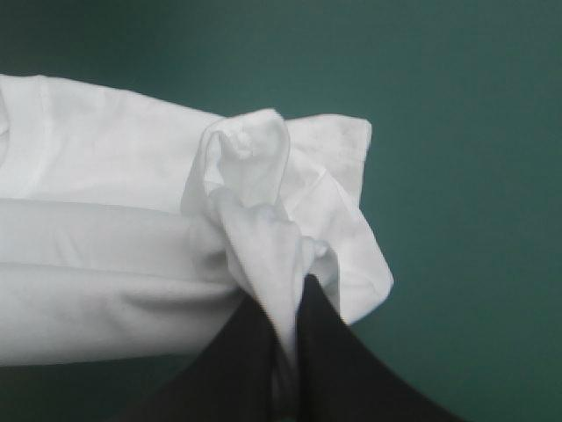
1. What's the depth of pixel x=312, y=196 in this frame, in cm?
24.5 cm
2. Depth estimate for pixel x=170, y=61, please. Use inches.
10.6 in
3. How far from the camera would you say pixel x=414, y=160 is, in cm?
26.1 cm
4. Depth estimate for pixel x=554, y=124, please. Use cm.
26.3 cm
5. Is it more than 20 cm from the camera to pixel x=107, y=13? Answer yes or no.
yes
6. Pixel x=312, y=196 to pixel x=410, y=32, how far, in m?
0.122 m
